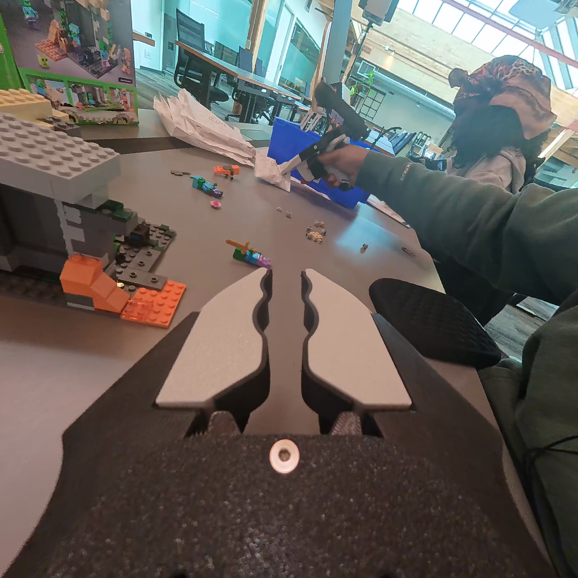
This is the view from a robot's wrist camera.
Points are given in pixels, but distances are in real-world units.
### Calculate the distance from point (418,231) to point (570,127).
About 7.333 meters.

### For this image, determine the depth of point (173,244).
About 0.258 meters.

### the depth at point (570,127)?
About 4.694 meters.

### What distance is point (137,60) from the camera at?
About 4.458 meters.

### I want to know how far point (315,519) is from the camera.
About 0.041 meters.

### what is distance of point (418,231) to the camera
About 0.477 meters.

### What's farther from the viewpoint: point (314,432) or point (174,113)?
Point (174,113).

